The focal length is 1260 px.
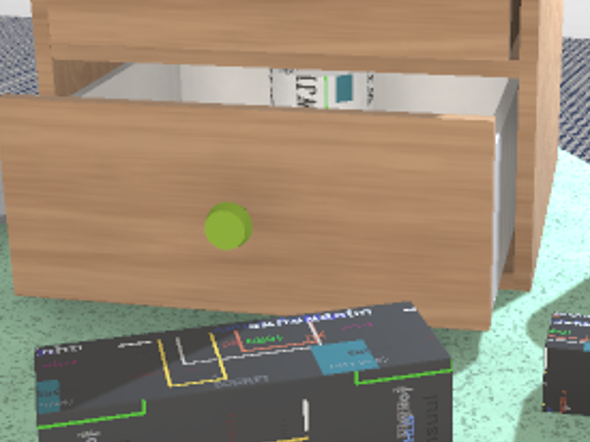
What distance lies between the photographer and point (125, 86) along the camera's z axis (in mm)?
927

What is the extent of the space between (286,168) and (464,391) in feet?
0.532

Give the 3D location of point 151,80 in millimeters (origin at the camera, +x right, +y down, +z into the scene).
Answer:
(-110, -108, 975)

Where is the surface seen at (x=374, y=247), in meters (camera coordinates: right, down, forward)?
(0.046, 0.016, 0.732)

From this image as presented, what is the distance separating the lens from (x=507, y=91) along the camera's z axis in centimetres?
84.0

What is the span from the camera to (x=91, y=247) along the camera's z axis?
780mm

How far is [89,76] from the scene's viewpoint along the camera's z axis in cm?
90.2

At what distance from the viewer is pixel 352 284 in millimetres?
743

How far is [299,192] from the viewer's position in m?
0.731

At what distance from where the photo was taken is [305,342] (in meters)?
0.607

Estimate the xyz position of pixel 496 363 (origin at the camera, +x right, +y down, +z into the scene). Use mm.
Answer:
(116, 82, 722)

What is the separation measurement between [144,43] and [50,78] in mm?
79

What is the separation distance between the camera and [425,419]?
0.593 metres

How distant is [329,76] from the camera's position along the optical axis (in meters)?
0.916
